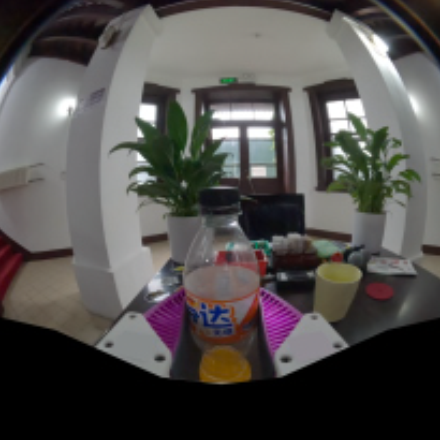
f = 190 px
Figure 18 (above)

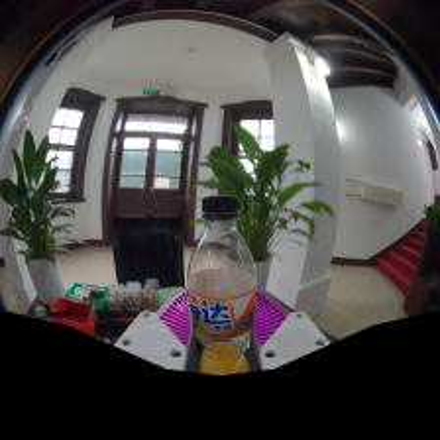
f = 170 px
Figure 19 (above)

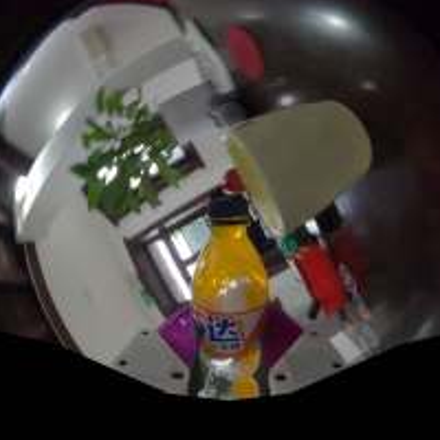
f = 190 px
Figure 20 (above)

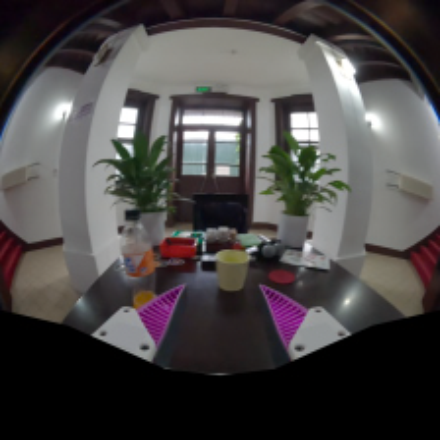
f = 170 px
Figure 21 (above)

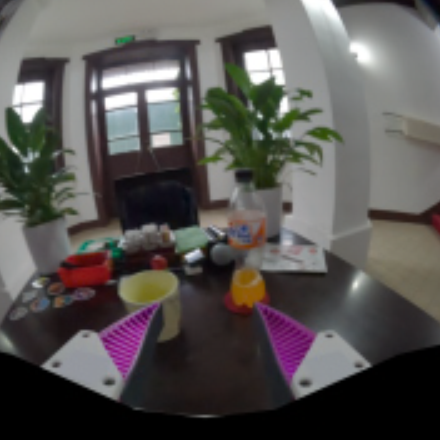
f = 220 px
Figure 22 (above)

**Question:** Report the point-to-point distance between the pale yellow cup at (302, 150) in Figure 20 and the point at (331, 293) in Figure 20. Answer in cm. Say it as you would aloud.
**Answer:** thirty centimetres

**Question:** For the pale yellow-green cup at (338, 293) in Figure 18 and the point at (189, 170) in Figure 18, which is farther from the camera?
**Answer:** the point at (189, 170) in Figure 18

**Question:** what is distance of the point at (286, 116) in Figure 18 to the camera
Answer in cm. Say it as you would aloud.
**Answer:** two hundred ninety-seven centimetres

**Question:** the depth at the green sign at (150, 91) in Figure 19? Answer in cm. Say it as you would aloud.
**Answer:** two hundred fifty centimetres

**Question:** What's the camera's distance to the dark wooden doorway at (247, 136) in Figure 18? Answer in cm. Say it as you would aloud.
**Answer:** three hundred fifty-three centimetres

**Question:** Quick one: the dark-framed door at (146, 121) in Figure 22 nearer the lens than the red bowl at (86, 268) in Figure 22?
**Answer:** no

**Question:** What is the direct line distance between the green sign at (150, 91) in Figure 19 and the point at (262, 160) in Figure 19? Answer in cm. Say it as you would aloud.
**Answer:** three hundred fifty-four centimetres

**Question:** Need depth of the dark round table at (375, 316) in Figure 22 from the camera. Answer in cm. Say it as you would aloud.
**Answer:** twenty-nine centimetres

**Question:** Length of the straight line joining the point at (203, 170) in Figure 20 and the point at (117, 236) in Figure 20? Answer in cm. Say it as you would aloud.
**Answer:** two hundred fifteen centimetres

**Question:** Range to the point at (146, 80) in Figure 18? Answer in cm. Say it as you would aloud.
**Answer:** two hundred sixty-seven centimetres

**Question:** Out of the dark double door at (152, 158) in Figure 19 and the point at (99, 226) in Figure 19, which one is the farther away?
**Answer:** the dark double door at (152, 158) in Figure 19

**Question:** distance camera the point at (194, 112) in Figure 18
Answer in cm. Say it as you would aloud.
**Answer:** three hundred twenty-four centimetres

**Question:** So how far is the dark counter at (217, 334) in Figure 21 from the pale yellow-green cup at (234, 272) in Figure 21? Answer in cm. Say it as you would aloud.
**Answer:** eighteen centimetres

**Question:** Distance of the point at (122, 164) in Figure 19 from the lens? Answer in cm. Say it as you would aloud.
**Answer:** three hundred centimetres

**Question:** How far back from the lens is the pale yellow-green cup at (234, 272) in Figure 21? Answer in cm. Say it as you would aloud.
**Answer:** forty-three centimetres

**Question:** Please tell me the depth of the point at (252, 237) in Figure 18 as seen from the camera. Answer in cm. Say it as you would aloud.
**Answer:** one hundred eight centimetres

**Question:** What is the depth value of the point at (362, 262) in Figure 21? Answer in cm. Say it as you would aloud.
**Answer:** one hundred nineteen centimetres

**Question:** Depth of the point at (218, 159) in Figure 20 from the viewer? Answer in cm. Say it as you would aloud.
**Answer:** three hundred thirty-two centimetres

